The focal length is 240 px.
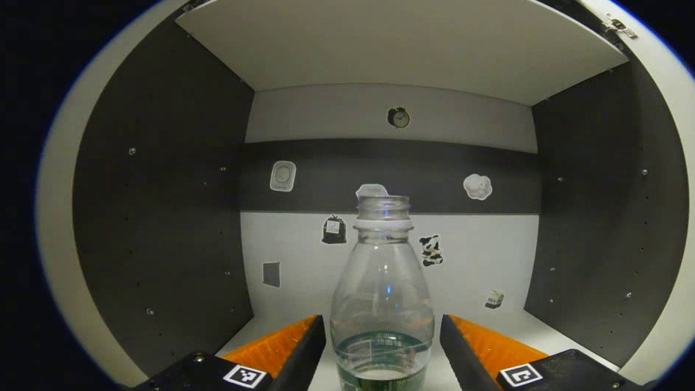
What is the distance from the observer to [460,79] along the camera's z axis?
284 mm

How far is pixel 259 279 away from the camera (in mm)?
335

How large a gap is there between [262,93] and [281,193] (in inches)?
7.65

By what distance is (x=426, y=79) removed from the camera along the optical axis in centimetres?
30.3

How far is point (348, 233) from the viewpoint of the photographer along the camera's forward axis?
325 millimetres

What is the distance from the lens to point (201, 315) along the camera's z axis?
0.207m

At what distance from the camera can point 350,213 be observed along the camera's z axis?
32.6 cm

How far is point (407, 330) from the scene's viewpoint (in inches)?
4.12

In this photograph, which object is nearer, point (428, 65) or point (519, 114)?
point (428, 65)

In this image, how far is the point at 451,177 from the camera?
1.035 ft

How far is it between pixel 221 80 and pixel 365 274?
0.316 m

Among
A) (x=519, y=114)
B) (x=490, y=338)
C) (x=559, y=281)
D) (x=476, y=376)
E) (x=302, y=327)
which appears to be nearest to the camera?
(x=476, y=376)

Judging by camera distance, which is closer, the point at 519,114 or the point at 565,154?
the point at 565,154

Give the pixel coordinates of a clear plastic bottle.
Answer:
(383, 315)

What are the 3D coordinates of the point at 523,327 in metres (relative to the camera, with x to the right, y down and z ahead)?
(0.275, 0.239, 0.242)

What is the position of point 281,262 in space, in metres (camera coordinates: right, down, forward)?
(-0.102, 0.110, 0.332)

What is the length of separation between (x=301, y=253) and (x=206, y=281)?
5.74 inches

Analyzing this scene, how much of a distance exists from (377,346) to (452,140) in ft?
1.041
